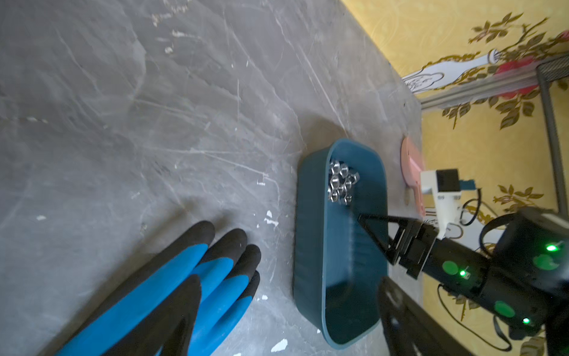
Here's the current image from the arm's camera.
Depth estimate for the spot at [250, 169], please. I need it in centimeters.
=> 25.0 cm.
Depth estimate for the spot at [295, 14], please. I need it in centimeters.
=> 31.9 cm.
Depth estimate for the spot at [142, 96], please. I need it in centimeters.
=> 18.2 cm.
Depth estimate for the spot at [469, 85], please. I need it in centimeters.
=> 64.3 cm.
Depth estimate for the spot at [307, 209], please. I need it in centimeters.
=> 27.1 cm.
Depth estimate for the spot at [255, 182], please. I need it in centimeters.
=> 25.4 cm.
